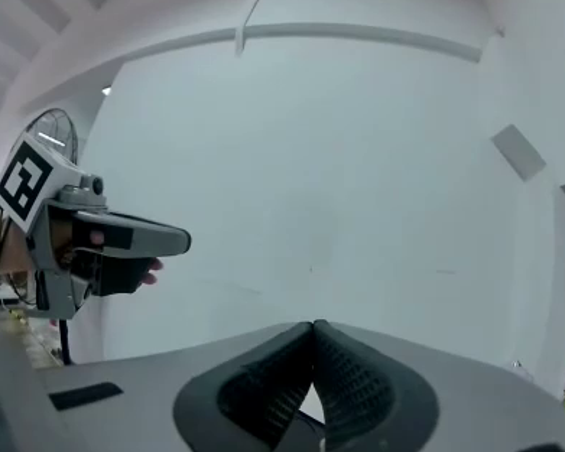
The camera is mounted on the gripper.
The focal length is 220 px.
[INFO] point (x=320, y=286) observed depth: 83.8 cm
[INFO] viewer distance to point (x=490, y=314): 65.4 cm
[INFO] closer one (point (x=406, y=266), point (x=204, y=175)): point (x=406, y=266)
[INFO] point (x=453, y=90) distance from viewpoint: 78.1 cm
[INFO] point (x=437, y=59) depth from viewpoint: 81.3 cm
[INFO] real distance point (x=373, y=19) to point (x=204, y=175): 127.1 cm
[INFO] sensor-to-point (x=373, y=19) distance: 85.4 cm
[INFO] point (x=406, y=266) to point (x=437, y=59) dist: 112.5 cm
